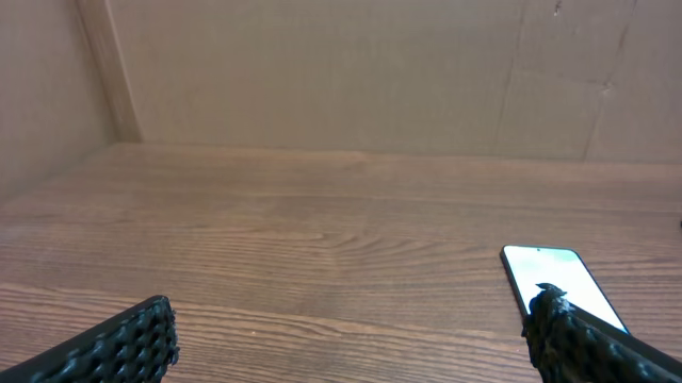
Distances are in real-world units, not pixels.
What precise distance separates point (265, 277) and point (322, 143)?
0.33 metres

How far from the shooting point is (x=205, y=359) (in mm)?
271

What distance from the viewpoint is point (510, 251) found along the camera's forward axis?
0.37 meters

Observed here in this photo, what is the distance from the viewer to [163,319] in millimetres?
87

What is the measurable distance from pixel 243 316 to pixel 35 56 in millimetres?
549

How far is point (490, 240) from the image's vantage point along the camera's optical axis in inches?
15.37

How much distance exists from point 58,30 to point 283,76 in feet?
1.22

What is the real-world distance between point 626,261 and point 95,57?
84.1 cm

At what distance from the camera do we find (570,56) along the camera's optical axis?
20.01 inches

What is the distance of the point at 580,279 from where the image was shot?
32.3cm

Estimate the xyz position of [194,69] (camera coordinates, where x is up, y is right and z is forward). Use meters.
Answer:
(0.213, -0.256, 0.599)

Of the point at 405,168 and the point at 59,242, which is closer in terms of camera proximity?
the point at 59,242

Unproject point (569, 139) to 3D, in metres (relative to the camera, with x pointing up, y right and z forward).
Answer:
(0.086, 0.375, 0.567)

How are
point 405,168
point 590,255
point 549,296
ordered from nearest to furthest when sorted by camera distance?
point 549,296 → point 590,255 → point 405,168

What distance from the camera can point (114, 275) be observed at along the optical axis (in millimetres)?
357

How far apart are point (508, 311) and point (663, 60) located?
1.550ft

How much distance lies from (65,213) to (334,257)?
1.246 ft

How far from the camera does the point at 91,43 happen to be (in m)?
0.60

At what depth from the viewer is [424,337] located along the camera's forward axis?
0.928ft

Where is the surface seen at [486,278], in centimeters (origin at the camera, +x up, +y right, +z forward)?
(-8.5, 14.2, 33.9)

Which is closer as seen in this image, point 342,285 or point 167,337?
point 167,337

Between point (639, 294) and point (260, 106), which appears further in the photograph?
point (260, 106)

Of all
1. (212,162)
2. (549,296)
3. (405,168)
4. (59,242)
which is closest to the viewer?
(549,296)
